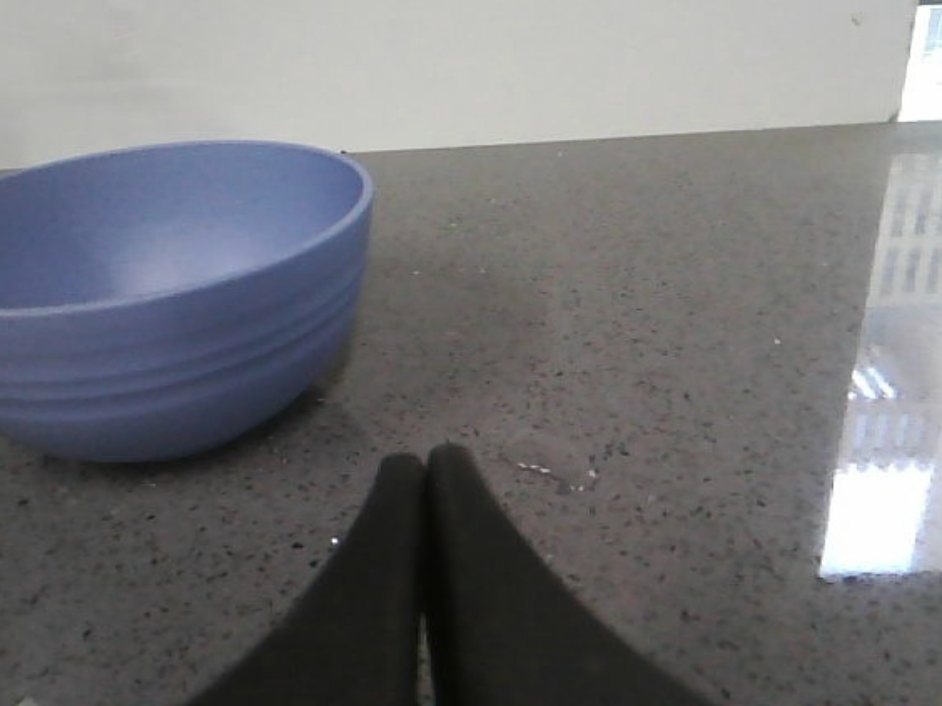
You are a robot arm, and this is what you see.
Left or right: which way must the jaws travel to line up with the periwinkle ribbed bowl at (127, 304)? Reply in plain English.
Left, that's it.
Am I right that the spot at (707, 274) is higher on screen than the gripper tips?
Yes.
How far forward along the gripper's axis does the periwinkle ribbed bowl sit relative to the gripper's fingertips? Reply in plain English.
Looks like 3.1 inches.
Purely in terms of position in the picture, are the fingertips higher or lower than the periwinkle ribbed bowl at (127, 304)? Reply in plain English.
The fingertips are lower in the picture.
